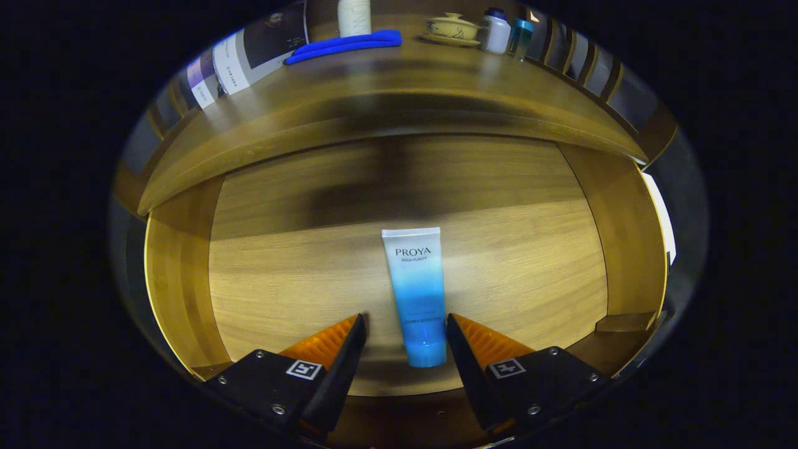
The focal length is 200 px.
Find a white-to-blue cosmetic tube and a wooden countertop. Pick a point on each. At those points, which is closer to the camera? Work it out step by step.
White-to-blue cosmetic tube: at (416, 294), depth ~ 13.9 cm
Wooden countertop: at (399, 81), depth ~ 8.0 cm
Compare the depths: 8.0 < 13.9
Closer: wooden countertop
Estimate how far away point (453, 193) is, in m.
0.180
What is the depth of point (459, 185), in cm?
18.2
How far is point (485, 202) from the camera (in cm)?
17.8
